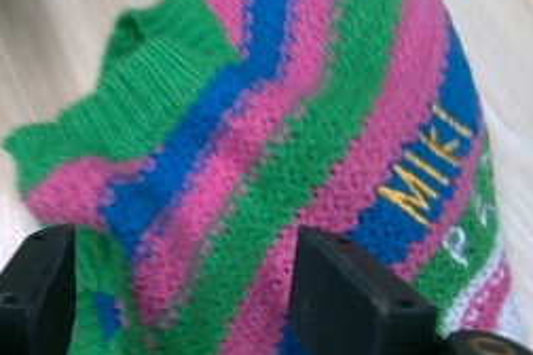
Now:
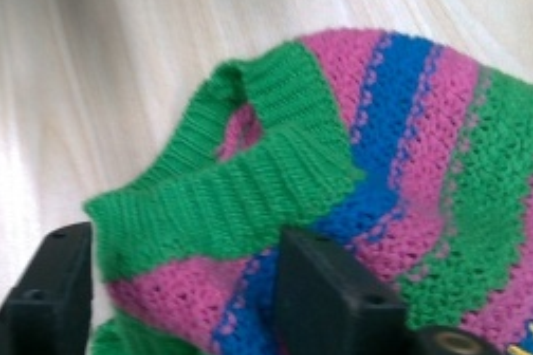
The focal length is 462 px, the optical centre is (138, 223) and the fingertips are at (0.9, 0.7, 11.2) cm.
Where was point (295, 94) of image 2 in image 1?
[187, 28]
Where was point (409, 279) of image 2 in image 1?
[274, 142]
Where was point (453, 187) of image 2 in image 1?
[330, 74]
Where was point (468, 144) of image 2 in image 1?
[337, 35]
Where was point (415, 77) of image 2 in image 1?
out of view
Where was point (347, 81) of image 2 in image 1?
[231, 8]
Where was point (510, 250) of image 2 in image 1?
[365, 103]
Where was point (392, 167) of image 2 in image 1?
[278, 71]
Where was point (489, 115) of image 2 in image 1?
[350, 6]
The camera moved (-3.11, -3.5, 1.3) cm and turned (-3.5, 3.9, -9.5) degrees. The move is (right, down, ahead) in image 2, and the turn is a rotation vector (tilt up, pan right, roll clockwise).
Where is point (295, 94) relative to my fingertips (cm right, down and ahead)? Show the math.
Match in image 1: (187, 28)
Lens distortion: small
With the camera's turn undone = (187, 28) rotated by (3.5, -3.9, 9.5) degrees = (191, 4)
Parallax in x = 191 - 295 = -104 px
Pixels from centre = 191 - 138 = 53 px
Depth = (focal length * move right - pixels from centre * move ahead) / parallax = (462 * (-3.11) - 53 * 1.3) / (-104) = (-1436.82 - 68.9) / (-104) = -1505.72 / (-104) = 14.5 cm
Right of the camera = (x - centre x) * depth / focal length = (295 - 138) * 14.5 / 462 = 4.9 cm
Down from the camera = (y - centre y) * depth / focal length = (94 - 223) * 14.5 / 462 = -4.0 cm
From the fingertips = (right, down, depth) - fingertips = (4.9, -4.0, 14.5) - (0.9, 0.7, 11.2) = (4.0, -4.7, 3.3) cm
Would the fingertips close on that exact spot? no
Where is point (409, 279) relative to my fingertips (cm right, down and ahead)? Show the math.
Match in image 1: (274, 142)
Lens distortion: small
With the camera's turn undone = (274, 142) rotated by (3.5, -3.9, 9.5) degrees = (256, 135)
Parallax in x = 256 - 409 = -153 px
Pixels from centre = 256 - 138 = 118 px
Depth = (focal length * move right - pixels from centre * move ahead) / parallax = (462 * (-3.11) - 118 * 1.3) / (-153) = (-1436.82 - 153.4) / (-153) = -1590.22 / (-153) = 10.4 cm
Right of the camera = (x - centre x) * depth / focal length = (409 - 138) * 10.4 / 462 = 6.1 cm
Down from the camera = (y - centre y) * depth / focal length = (279 - 223) * 10.4 / 462 = 1.3 cm
From the fingertips = (right, down, depth) - fingertips = (6.1, 1.3, 10.4) - (0.9, 0.7, 11.2) = (5.2, 0.6, -0.8) cm
Would the fingertips close on that exact spot? no
